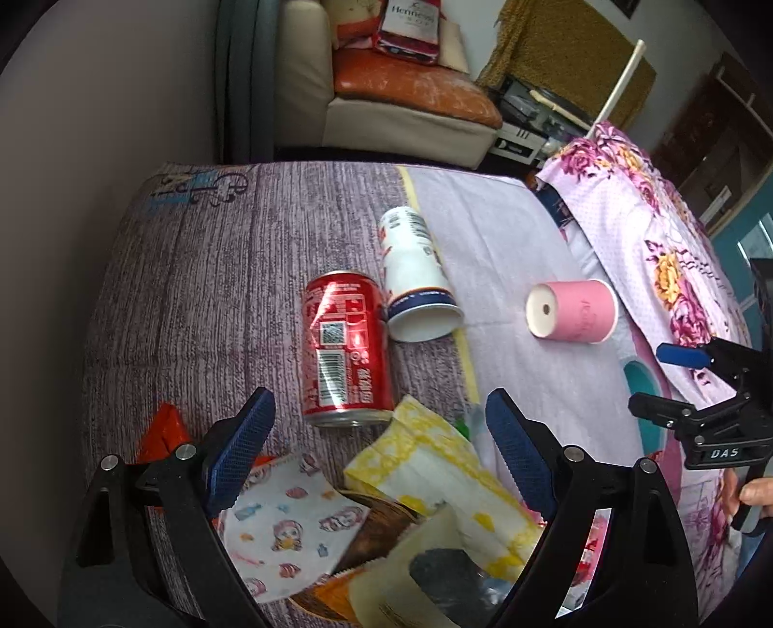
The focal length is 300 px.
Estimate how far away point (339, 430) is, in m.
0.196
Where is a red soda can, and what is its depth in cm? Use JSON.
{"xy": [344, 355], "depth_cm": 17.0}
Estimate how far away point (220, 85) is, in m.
0.595
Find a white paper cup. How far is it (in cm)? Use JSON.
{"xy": [416, 285], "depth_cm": 20.4}
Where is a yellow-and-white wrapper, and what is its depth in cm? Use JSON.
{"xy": [435, 464], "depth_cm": 15.2}
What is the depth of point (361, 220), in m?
0.287
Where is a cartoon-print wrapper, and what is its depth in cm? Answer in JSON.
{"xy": [285, 522], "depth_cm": 12.7}
